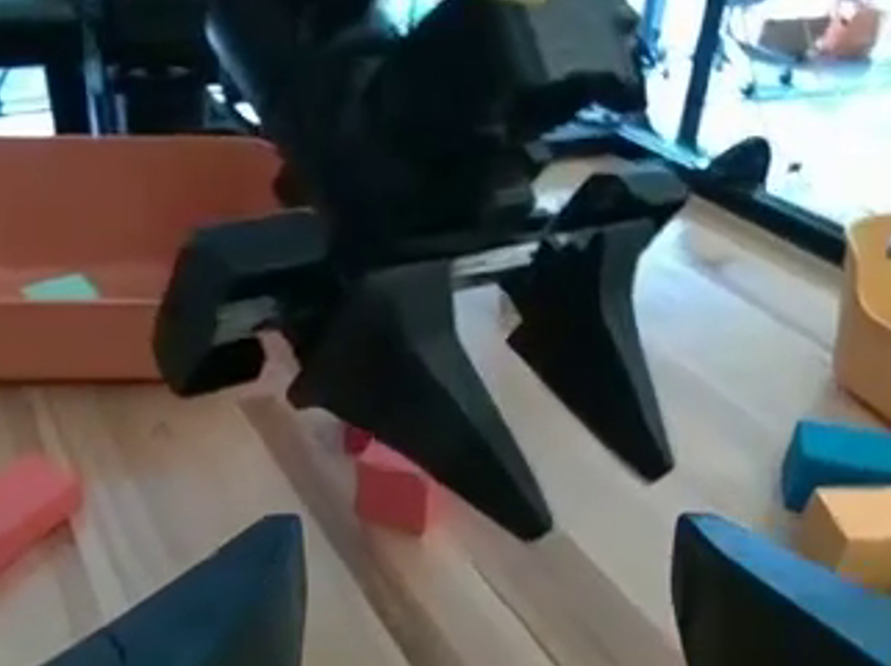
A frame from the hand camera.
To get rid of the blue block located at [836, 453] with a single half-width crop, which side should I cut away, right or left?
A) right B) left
A) right
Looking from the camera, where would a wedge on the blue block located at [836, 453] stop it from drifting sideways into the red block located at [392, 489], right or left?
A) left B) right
A) left
